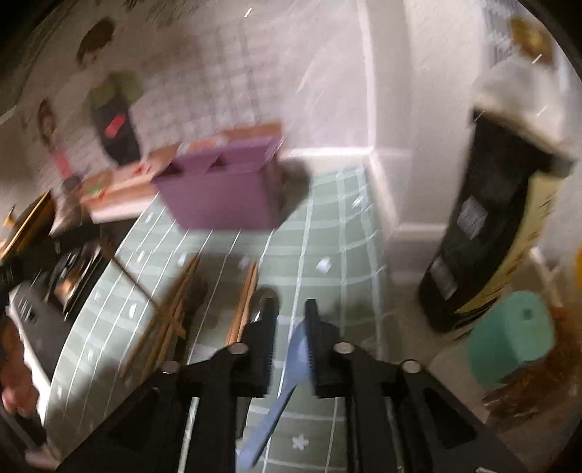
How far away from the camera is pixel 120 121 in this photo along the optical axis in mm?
334

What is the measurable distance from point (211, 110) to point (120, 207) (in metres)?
0.391

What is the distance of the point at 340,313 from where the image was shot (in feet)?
0.694

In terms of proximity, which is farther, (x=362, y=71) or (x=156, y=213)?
(x=156, y=213)

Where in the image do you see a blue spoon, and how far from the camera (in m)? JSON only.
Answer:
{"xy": [284, 386], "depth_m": 0.165}

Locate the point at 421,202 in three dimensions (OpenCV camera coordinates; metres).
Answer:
(0.123, -0.042, 0.183)

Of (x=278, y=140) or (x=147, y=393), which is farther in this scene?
(x=278, y=140)

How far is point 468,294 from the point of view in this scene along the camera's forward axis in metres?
0.129

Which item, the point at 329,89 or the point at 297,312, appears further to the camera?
the point at 329,89

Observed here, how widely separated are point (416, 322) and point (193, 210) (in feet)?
1.043

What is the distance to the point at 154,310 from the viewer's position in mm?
243

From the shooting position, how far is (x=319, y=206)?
0.332m

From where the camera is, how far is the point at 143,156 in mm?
403

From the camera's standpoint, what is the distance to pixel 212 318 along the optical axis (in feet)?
0.749

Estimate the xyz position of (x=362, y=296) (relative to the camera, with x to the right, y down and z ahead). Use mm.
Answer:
(72, 50, 213)

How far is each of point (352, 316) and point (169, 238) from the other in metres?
0.311

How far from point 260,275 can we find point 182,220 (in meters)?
0.169

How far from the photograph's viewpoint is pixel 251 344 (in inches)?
3.30
